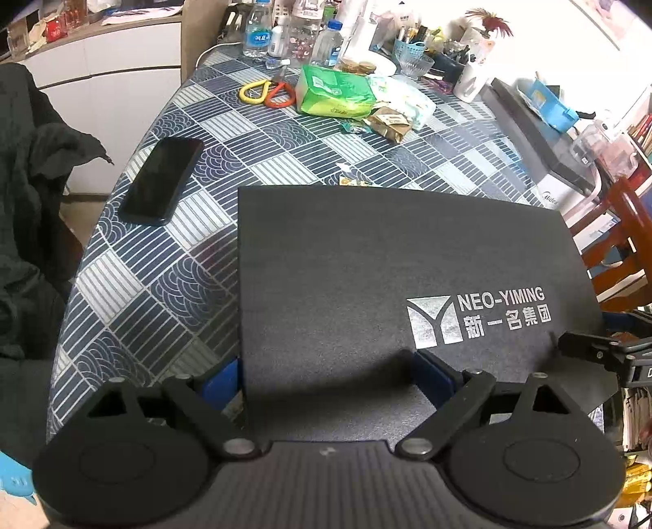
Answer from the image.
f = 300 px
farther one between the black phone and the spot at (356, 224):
the black phone
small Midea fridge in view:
no
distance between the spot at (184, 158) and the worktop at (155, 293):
201 mm
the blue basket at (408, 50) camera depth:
670 mm
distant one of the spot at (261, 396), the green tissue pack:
the green tissue pack
